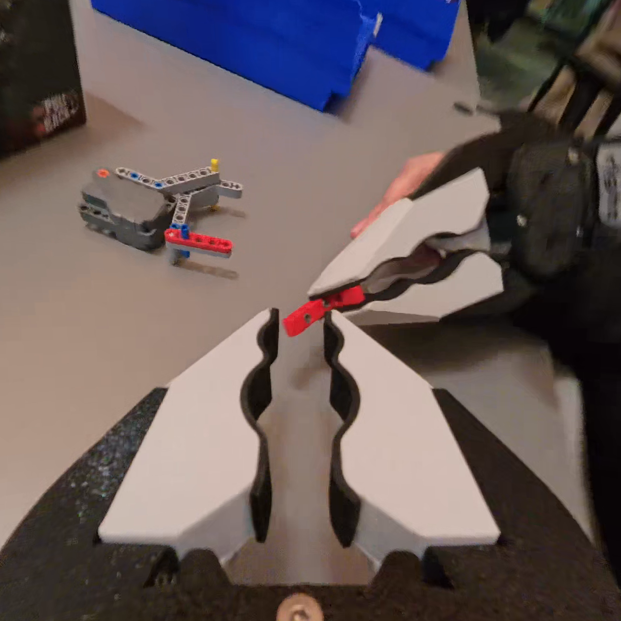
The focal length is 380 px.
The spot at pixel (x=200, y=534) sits 0.06 meters from the camera.
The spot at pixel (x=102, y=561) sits 0.05 meters from the camera.
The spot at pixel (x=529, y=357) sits 0.30 meters from the camera.
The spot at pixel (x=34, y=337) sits 0.19 meters from the camera.
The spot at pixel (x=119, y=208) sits 0.24 meters from the camera.
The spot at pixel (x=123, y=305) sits 0.22 meters from the camera.
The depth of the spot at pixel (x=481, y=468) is 0.07 meters.
